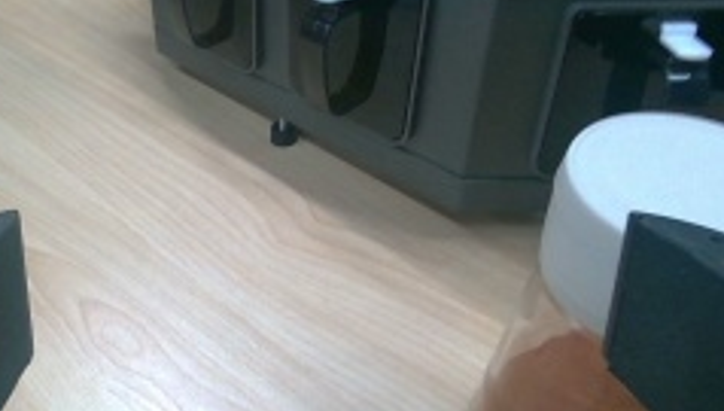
### The surface at 205,196 or the surface at 31,293, which one's closer?
the surface at 31,293

### The surface at 564,278 or the surface at 722,105, farther from camera?
the surface at 722,105

### Say the depth of the surface at 272,360. I need it in mm.
about 293 mm

### In this image, is the surface at 631,318 over 40 mm away from the camera? Answer yes or no.
yes

